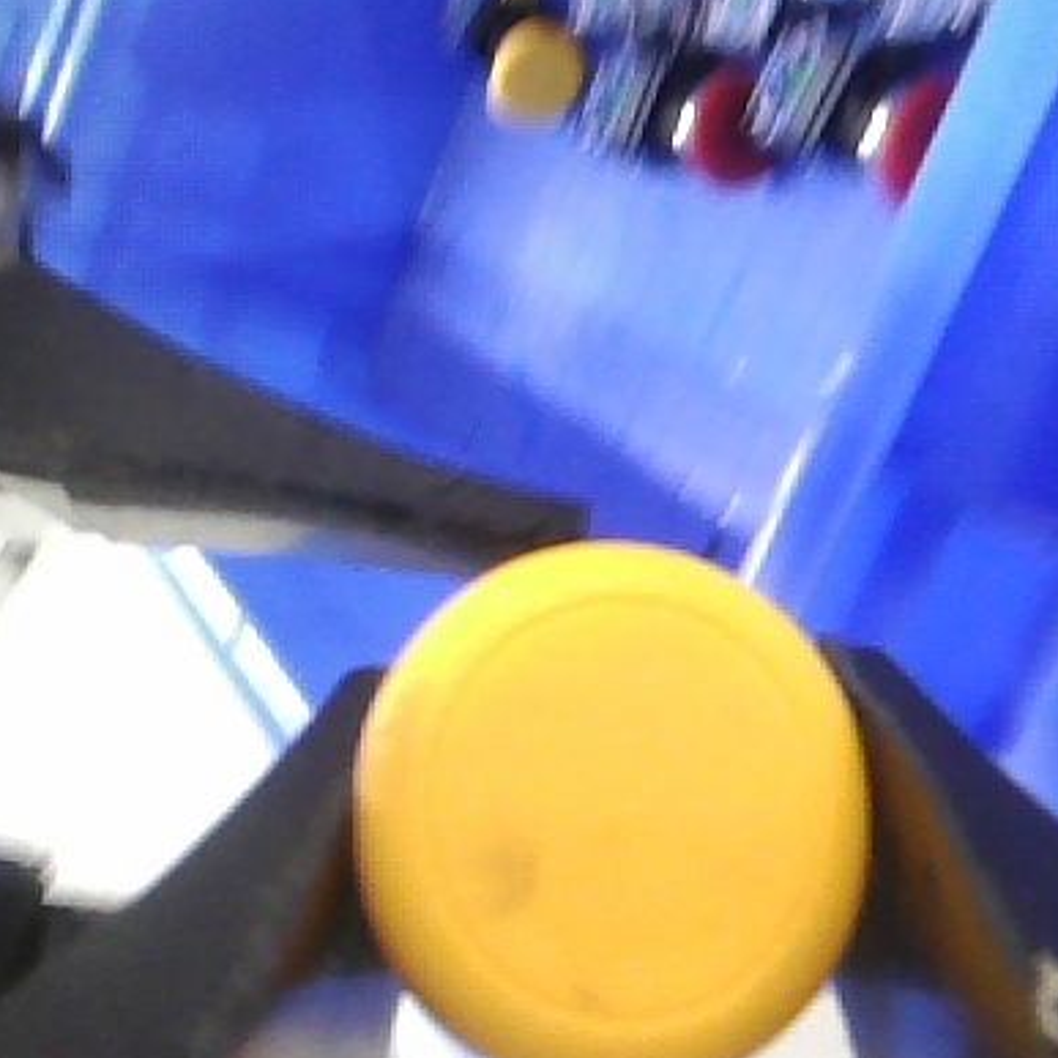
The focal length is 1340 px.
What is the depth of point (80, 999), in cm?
6.9
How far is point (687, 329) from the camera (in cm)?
46.3
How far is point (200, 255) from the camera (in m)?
0.563
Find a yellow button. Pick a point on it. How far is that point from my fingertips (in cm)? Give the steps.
Where the fingertips would meet: at (617, 757), depth ≈ 11.7 cm
Yellow button: at (613, 769), depth ≈ 9.3 cm
Forward = object depth - fingertip depth = 9.3 - 11.7 = -2.4 cm
Right of the fingertips ≈ 0.0 cm
Down from the fingertips ≈ -0.6 cm
Straight-line distance = √(forward² + right² + down²) = √((-2.4)² + 0.0² + (-0.6)²) = 2.5 cm
